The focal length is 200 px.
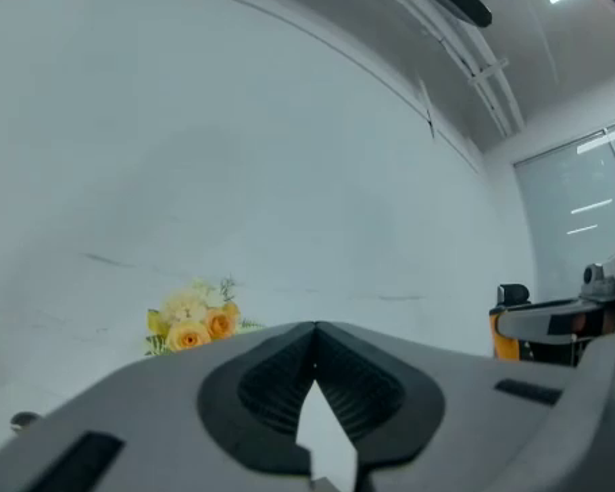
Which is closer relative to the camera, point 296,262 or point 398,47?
point 296,262

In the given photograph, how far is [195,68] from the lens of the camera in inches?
15.37

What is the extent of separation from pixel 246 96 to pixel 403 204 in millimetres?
644

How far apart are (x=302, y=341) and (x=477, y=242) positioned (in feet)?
4.844

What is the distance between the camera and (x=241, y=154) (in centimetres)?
44.0

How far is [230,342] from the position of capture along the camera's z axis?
8.8cm

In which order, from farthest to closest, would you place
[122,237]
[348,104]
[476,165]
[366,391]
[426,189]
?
[476,165], [426,189], [348,104], [122,237], [366,391]

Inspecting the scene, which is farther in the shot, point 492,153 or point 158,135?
point 492,153

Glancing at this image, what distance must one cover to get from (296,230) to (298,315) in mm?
198

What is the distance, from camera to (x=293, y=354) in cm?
9.3

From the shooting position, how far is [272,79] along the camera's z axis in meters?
0.508

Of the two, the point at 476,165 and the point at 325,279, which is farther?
the point at 476,165

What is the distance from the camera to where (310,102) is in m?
0.567

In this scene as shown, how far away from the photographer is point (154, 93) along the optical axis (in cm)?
33.9

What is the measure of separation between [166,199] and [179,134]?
0.156 metres

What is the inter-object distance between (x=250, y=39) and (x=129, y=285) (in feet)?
2.651

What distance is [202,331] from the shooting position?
0.656 ft

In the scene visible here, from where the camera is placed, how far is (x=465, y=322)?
879 mm

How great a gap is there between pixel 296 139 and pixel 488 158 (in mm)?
2139

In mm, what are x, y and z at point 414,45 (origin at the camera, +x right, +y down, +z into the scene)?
(756, -1391, 928)

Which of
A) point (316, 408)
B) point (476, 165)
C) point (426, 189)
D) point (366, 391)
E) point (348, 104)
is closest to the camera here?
point (366, 391)

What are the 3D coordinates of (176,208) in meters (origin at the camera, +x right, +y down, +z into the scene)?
(-0.260, -0.069, 0.359)

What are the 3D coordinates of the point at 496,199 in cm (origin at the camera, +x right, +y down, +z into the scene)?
(178.7, -39.7, 147.0)
